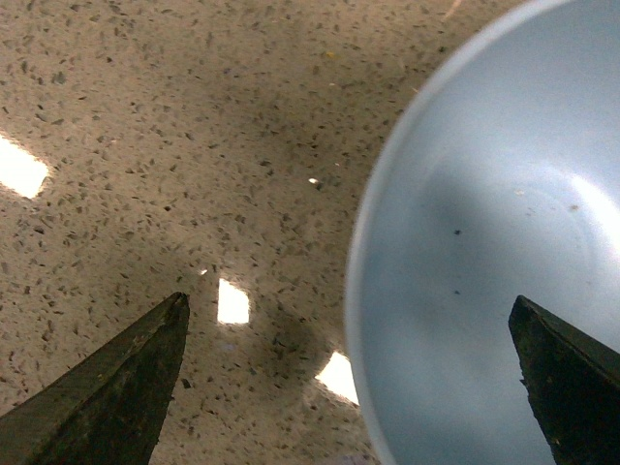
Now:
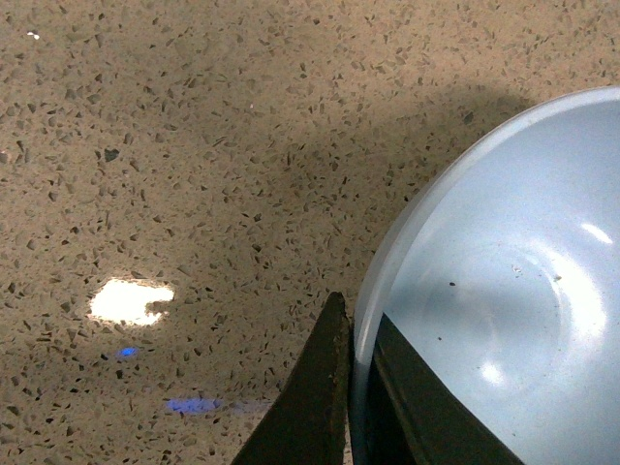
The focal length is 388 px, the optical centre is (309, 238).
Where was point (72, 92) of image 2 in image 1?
out of view
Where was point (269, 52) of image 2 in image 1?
out of view
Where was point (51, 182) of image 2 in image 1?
out of view
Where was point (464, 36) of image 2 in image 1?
out of view
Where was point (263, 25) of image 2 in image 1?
out of view
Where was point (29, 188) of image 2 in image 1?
out of view
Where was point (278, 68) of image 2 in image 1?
out of view
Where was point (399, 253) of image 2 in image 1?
moved
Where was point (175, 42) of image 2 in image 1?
out of view
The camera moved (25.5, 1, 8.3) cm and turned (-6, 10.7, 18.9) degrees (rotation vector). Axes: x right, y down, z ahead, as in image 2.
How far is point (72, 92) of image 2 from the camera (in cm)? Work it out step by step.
Match in image 1: out of view, so can't triangulate
Depth by eye ≈ 10.4 cm
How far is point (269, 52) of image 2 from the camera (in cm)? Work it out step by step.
Match in image 1: out of view, so can't triangulate
Depth by eye ≈ 11.8 cm
